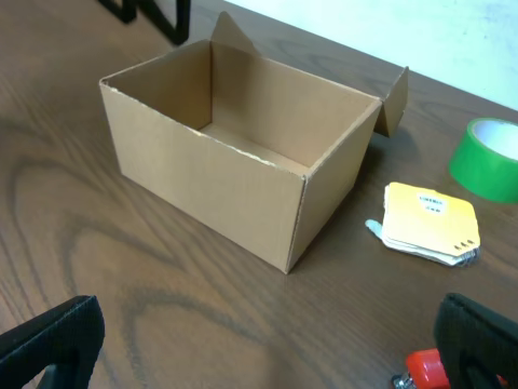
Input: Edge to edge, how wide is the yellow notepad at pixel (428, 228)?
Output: about 0.079 meters
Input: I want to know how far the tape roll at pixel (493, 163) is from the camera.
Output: about 0.344 meters
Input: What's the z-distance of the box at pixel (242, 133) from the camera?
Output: about 0.409 meters
